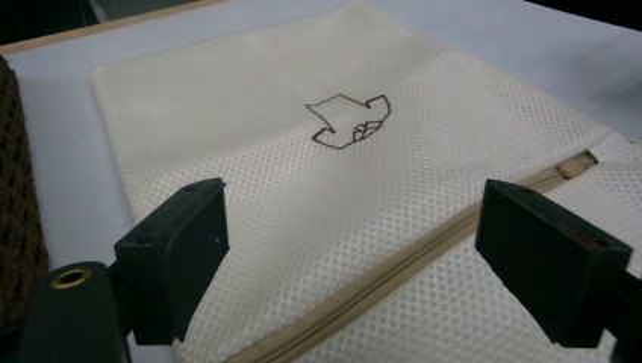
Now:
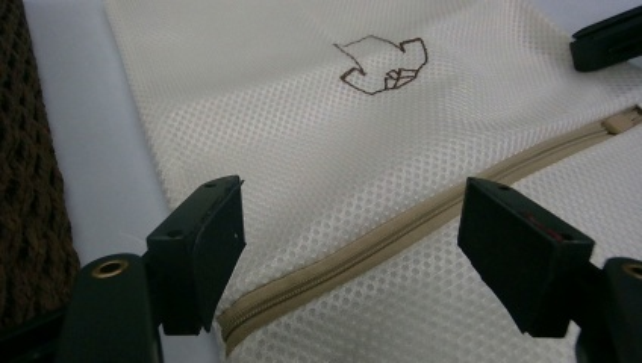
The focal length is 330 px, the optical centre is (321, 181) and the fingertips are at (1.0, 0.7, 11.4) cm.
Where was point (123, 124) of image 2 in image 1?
[107, 196]
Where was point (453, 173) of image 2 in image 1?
[424, 220]
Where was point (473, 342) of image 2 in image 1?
out of view
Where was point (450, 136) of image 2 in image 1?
[419, 186]
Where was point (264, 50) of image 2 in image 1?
[240, 115]
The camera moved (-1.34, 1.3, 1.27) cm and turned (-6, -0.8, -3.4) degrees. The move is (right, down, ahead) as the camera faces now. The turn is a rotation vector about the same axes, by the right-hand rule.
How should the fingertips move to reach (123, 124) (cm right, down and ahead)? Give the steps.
Match in image 1: (107, 196)
Lens distortion: small
Without the rotation = (107, 196) rotated by (6, 0.8, 3.4) degrees = (113, 149)
Shift in y = 149 - 124 = 25 px
Pixels from centre = 149 - 181 = -32 px
Depth = (focal length × move down - pixels from centre × move ahead) / shift = (330 × 1.3 - (-32) × 1.27) / 25 = (429 - (-40.64)) / 25 = 469.64 / 25 = 18.8 cm
Right of the camera = (x - centre x) × depth / focal length = (123 - 321) × 18.8 / 330 = -11.3 cm
Down from the camera = (y - centre y) × depth / focal length = (124 - 181) × 18.8 / 330 = -3.2 cm
From the fingertips = (right, down, depth) - fingertips = (-11.3, -3.2, 18.8) - (1.0, 0.7, 11.4) = (-12.3, -3.9, 7.4) cm
Between the fingers? no
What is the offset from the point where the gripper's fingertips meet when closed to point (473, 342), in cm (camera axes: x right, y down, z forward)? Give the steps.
Match in image 1: out of view, so can't triangulate
Depth ≈ 11.0 cm
Right of the camera = (x - centre x) × depth / focal length = (473 - 321) × 11.0 / 330 = 5.1 cm
Down from the camera = (y - centre y) × depth / focal length = (342 - 181) × 11.0 / 330 = 5.4 cm
From the fingertips = (right, down, depth) - fingertips = (5.1, 5.4, 11.0) - (1.0, 0.7, 11.4) = (4.1, 4.7, -0.4) cm
Between the fingers? no
